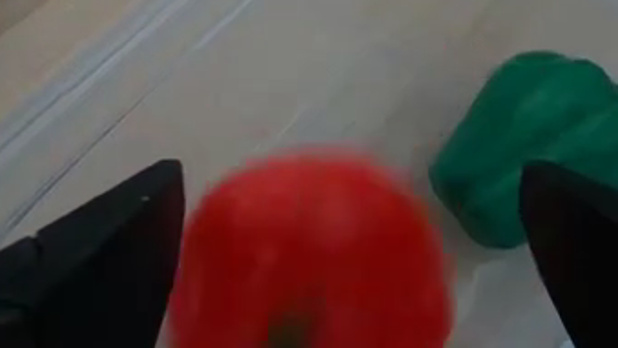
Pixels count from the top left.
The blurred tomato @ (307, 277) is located 0.018 m from the end effector's fingertips.
